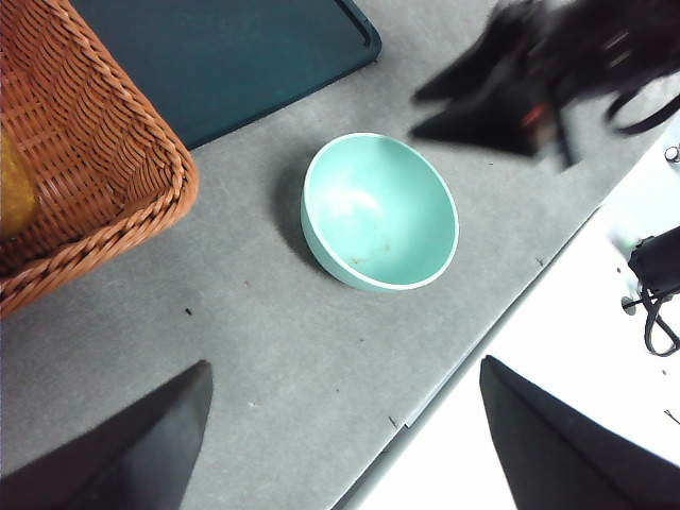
Q: Say which of the basket near 86,160 and the tray near 235,53 is closer to the gripper's fingertips. Reply in plain English.
A: In the comparison of the basket near 86,160 and the tray near 235,53, the gripper's nearest is the basket.
